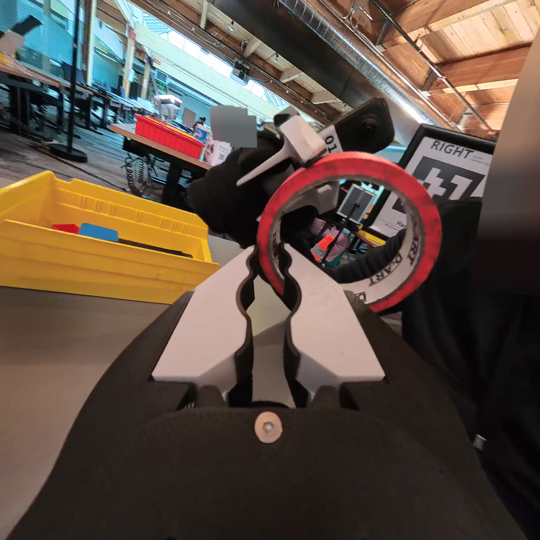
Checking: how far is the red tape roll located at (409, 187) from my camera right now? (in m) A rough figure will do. 0.10 m
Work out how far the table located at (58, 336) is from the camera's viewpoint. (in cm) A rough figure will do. 27 cm
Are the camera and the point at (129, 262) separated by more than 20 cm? Yes
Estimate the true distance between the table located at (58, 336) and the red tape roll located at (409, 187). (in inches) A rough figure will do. 15 in
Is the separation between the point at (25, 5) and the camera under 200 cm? No
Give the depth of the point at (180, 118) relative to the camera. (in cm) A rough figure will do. 489 cm
